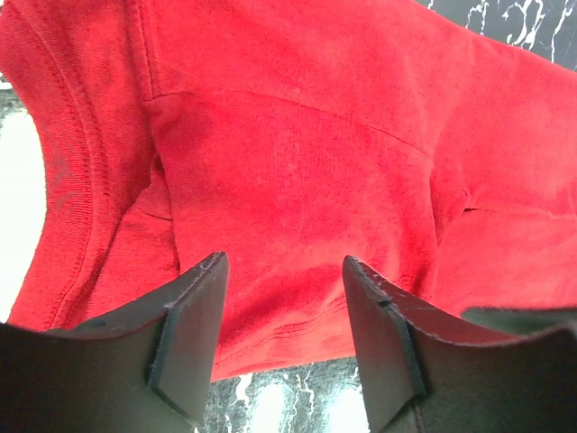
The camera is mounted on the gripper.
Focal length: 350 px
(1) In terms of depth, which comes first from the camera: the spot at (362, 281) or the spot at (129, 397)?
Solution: spot at (129, 397)
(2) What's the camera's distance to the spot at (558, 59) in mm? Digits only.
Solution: 282
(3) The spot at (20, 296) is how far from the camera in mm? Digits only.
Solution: 159
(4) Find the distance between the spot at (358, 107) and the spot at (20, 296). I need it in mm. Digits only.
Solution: 194
